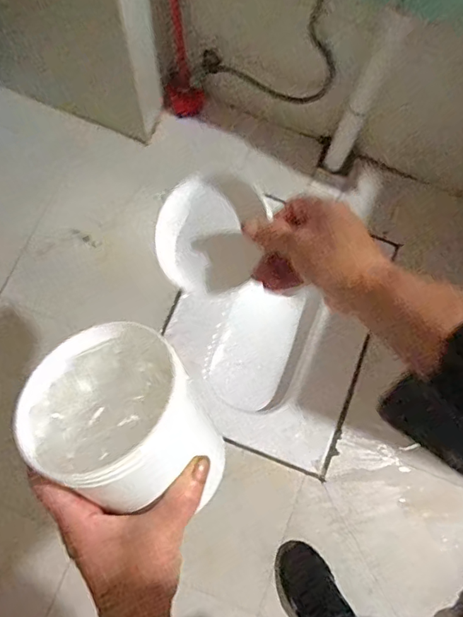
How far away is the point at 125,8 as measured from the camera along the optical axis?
38.19 inches

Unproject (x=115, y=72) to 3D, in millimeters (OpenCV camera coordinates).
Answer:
(-255, -519, 1070)

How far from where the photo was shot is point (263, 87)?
1.019 meters

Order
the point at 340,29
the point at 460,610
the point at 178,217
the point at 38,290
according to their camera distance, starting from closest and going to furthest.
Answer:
the point at 178,217 → the point at 340,29 → the point at 460,610 → the point at 38,290

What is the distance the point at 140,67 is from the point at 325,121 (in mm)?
414

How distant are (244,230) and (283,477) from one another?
73.3 cm

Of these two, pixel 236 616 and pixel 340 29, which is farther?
pixel 236 616

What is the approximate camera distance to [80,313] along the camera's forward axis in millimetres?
1090

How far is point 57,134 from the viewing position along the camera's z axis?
1.117 m

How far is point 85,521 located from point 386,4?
31.05 inches

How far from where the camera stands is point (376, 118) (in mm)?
948

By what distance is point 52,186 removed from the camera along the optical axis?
1.116m

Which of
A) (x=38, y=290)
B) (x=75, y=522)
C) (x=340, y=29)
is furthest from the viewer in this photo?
(x=38, y=290)

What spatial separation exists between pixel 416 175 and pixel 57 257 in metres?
0.812

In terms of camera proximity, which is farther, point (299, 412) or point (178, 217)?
point (299, 412)

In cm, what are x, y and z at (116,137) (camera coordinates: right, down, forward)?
(-26.5, -39.5, 112.0)

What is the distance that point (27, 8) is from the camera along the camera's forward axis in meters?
1.020

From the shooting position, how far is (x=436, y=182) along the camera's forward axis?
1.025 meters

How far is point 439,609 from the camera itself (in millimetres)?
935

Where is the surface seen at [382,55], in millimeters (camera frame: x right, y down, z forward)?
(255, -427, 821)

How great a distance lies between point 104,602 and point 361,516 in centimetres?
79.0

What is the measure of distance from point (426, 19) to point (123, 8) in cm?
59.3

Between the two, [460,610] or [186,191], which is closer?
[186,191]
